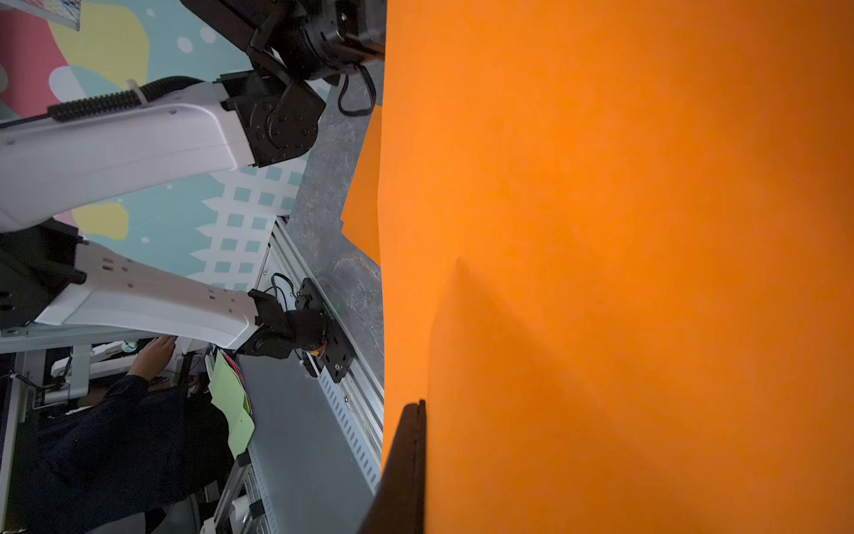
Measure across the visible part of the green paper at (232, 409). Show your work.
Physical size ≈ 23.9 cm
Edge pixels: (214, 363), (247, 445)
Size in the image = √((247 − 214)² + (445 − 363)²) = 88 px
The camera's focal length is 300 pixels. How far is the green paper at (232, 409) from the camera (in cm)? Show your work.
Distance = focal length × physical size ÷ size in the image = 300 × 23.9 ÷ 88 = 81.5 cm
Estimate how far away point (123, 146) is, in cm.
22.3
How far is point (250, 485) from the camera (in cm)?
73.2
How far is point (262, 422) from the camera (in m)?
0.704
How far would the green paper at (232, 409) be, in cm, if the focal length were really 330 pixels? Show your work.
Distance = focal length × physical size ÷ size in the image = 330 × 23.9 ÷ 88 = 89.6 cm
